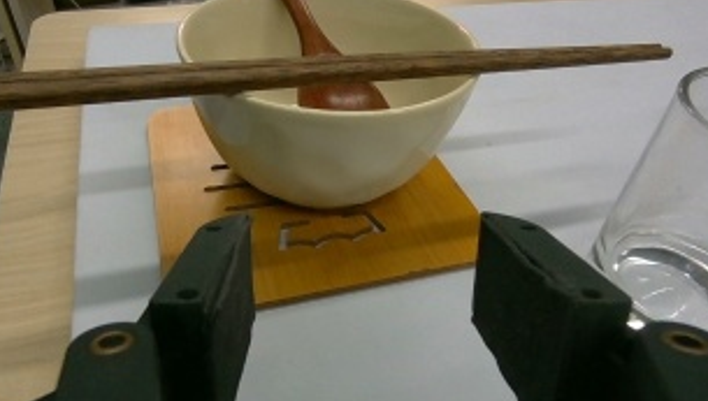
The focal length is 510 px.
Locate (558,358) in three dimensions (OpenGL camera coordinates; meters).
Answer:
(0.030, -0.023, -0.074)

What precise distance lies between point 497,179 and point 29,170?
24.5cm

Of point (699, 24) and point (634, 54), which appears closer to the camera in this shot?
point (634, 54)

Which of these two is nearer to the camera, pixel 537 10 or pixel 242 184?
pixel 242 184

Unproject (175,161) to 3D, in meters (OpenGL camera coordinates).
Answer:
(-0.086, 0.019, -0.238)

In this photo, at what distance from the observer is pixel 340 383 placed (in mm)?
165

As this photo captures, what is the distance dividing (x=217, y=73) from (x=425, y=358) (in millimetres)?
119

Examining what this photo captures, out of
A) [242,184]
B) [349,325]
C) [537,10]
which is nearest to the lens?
[349,325]

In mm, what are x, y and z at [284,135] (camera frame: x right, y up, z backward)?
(-23, 22, -168)

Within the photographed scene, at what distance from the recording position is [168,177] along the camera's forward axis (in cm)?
22.9

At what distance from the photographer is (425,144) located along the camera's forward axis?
18.8 centimetres

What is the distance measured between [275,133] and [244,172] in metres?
0.037

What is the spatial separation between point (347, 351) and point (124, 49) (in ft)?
0.855

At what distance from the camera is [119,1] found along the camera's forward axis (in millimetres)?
2029

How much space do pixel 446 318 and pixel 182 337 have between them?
0.137m

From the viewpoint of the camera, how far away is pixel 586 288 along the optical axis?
7.4 centimetres

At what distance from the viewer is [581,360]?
7.3 cm

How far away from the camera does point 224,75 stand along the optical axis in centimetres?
15.8

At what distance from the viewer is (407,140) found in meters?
0.177

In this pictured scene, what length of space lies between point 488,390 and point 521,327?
0.317ft

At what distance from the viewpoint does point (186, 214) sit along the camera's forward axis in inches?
8.38

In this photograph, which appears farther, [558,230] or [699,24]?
[699,24]

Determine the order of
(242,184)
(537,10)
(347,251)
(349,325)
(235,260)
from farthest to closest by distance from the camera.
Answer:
1. (537,10)
2. (242,184)
3. (347,251)
4. (349,325)
5. (235,260)
